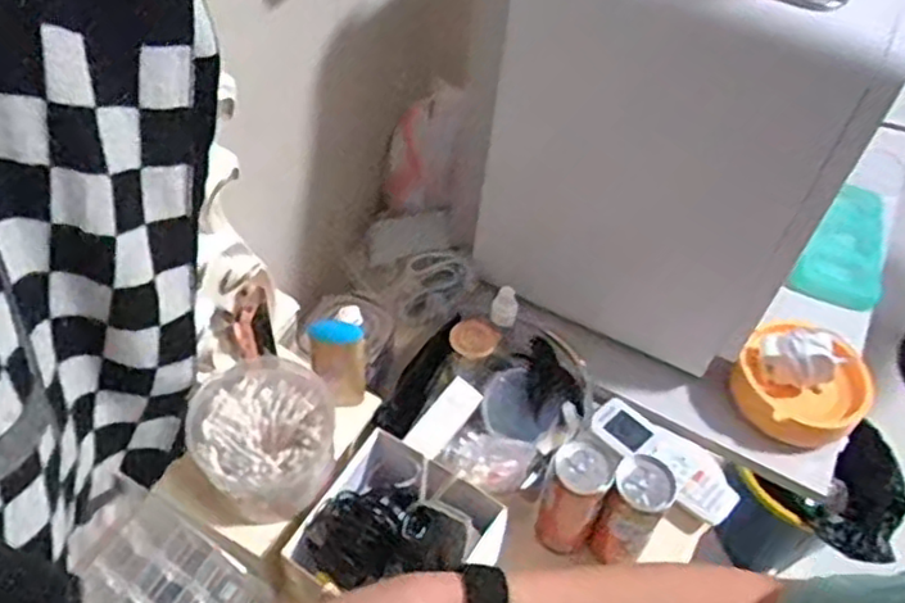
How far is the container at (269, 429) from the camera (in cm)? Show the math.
Endpoints: (261, 356), (261, 523)
Physical span ≈ 14.2 cm
Span in pixels = 523 - 356 = 167 px
Focal length ≈ 790 px
Distance = focal length · physical span / span in pixels = 790 · 14.2 / 167 = 67.2 cm
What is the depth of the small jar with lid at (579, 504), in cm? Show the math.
Endpoints: (593, 445), (545, 548)
Physical span ≈ 10.4 cm
Span in pixels = √((593 - 545)² + (548 - 445)²) = 114 px
Distance = focal length · physical span / span in pixels = 790 · 10.4 / 114 = 72.1 cm
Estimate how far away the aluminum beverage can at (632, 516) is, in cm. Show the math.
Endpoints: (649, 455), (607, 564)
Physical span ≈ 10.5 cm
Span in pixels = √((649 - 607)² + (564 - 455)²) = 117 px
Distance = focal length · physical span / span in pixels = 790 · 10.5 / 117 = 70.9 cm
